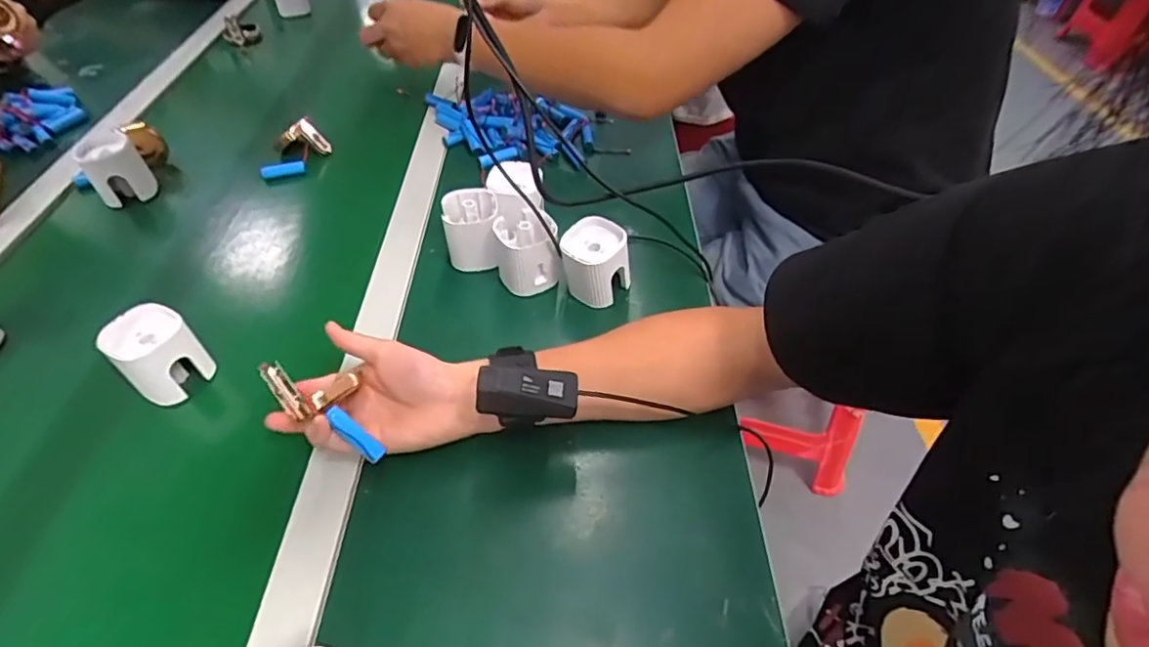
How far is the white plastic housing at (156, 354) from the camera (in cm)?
48.5
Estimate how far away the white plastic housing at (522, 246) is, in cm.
55.9
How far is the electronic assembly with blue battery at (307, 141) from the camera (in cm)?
73.5
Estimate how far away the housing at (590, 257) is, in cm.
55.0
